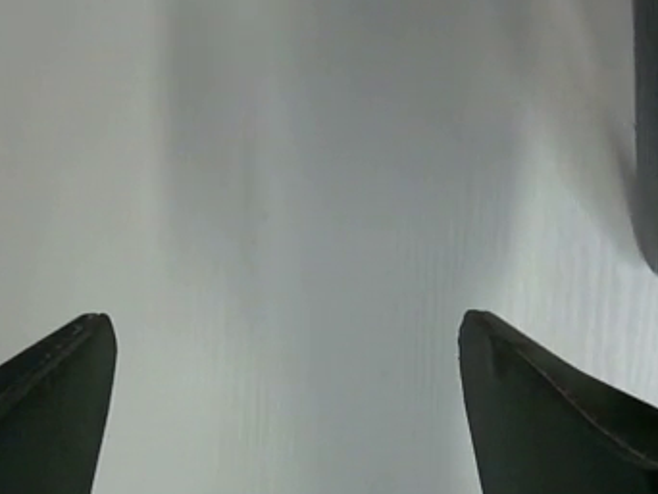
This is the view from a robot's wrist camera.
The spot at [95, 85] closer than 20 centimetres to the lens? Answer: No.
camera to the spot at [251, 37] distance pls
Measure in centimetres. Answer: 28.0 centimetres.
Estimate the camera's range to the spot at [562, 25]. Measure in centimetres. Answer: 26.6 centimetres.
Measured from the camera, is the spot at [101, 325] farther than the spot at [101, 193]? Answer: No.
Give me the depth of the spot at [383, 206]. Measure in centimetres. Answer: 28.4 centimetres.
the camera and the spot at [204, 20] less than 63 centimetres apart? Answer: Yes.
